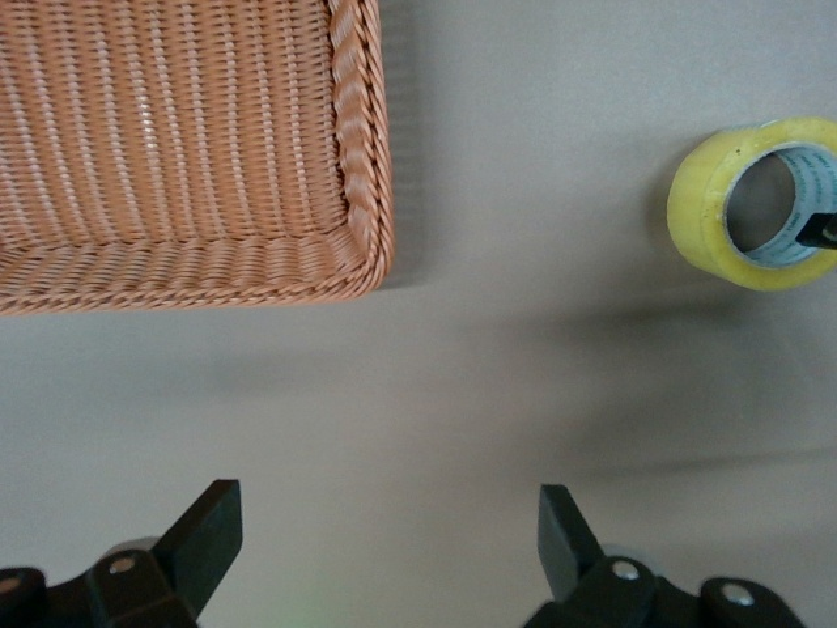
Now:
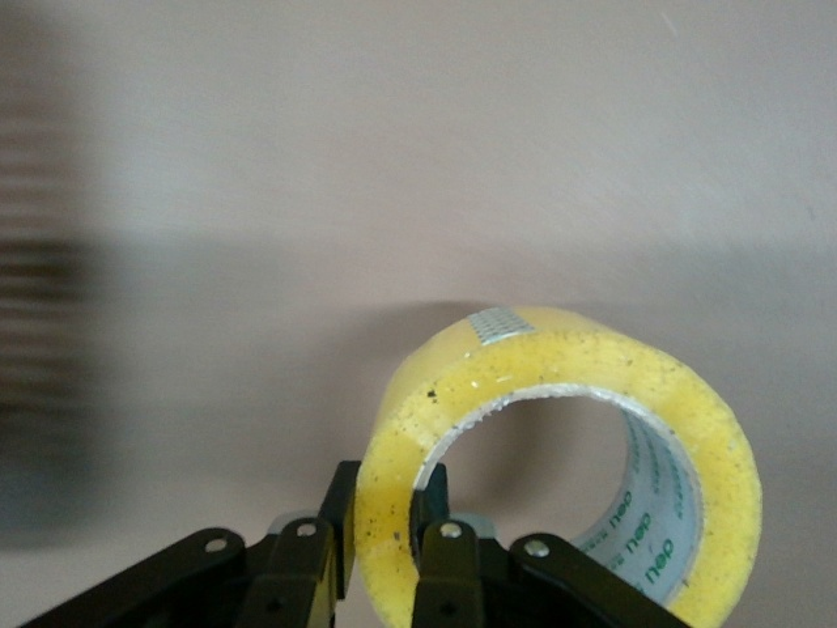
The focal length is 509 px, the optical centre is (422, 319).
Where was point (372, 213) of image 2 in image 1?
[611, 34]
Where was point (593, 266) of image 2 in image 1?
[753, 53]
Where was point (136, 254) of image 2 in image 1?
[464, 77]
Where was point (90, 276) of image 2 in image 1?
[436, 95]
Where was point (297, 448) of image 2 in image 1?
[563, 197]
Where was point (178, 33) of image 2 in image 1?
out of view
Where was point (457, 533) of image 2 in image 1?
on the gripper
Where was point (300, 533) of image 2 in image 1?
on the gripper
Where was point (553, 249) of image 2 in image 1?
[728, 44]
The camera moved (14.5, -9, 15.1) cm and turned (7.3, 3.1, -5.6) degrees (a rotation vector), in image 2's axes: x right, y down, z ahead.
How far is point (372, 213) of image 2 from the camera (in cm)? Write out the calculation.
Same point in image 1: (611, 34)
Lens distortion: small
Without the rotation = (611, 34) rotated by (-7.3, -3.1, 5.6) degrees = (592, 135)
Parallax in x = 592 - 372 = 220 px
Pixels from centre = 592 - 422 = 170 px
Depth = (focal length * move right - pixels from centre * move ahead) / parallax = (509 * 14.5 - 170 * 15.1) / 220 = (7380.5 - 2567) / 220 = 4813.5 / 220 = 21.9 cm
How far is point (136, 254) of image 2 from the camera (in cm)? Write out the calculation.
Same point in image 1: (464, 77)
Lens distortion: small
Without the rotation = (464, 77) rotated by (-7.3, -3.1, 5.6) degrees = (454, 157)
Parallax in x = 454 - 136 = 318 px
Pixels from centre = 454 - 422 = 32 px
Depth = (focal length * move right - pixels from centre * move ahead) / parallax = (509 * 14.5 - 32 * 15.1) / 318 = (7380.5 - 483.2) / 318 = 6897.3 / 318 = 21.7 cm
